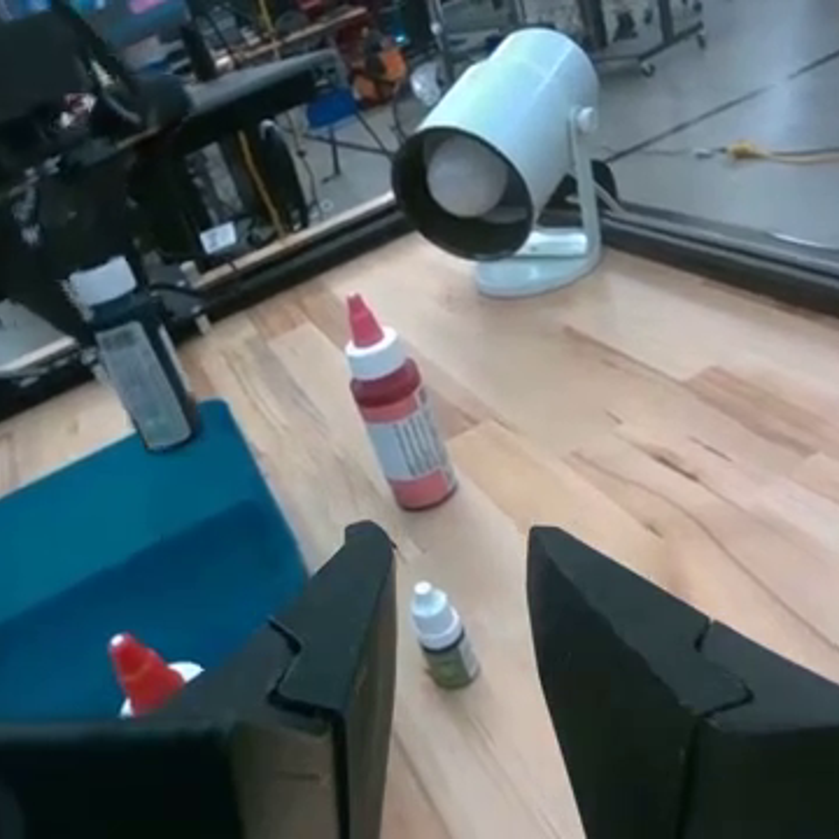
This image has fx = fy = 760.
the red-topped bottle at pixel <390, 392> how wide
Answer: 3.2 cm
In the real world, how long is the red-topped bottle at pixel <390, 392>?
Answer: 11.7 cm
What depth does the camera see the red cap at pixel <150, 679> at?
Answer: 20.2 cm
